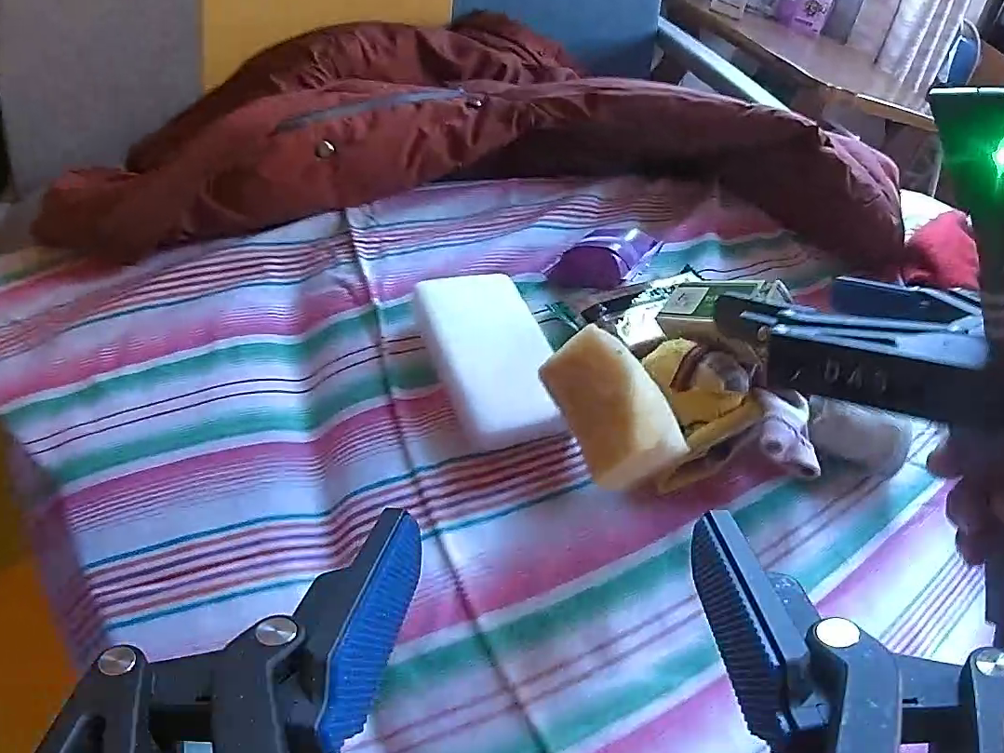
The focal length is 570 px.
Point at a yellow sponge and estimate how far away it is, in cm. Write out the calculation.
Location: (616, 411)
Edges: (569, 429), (655, 384)
Size in the image = sqrt((655 - 569)**2 + (429 - 384)**2) = 97 px
Real size ~ 3.6 cm
Distance from the camera = focal length * real size / size in the image = 570 * 3.6 / 97 = 21.2 cm
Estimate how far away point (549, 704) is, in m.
0.190
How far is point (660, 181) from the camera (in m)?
0.460
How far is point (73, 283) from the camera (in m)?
0.266
